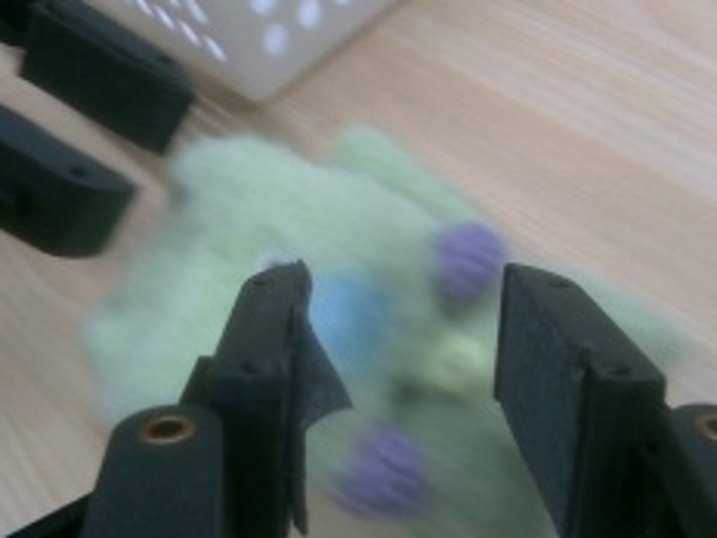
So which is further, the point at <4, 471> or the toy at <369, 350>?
the point at <4, 471>
